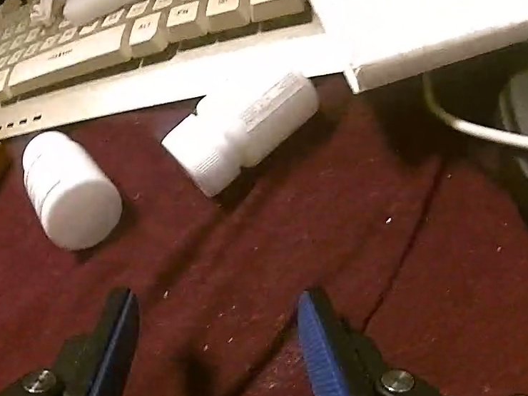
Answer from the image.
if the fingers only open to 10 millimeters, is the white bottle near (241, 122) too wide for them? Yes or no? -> yes
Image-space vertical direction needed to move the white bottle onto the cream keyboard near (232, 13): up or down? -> up
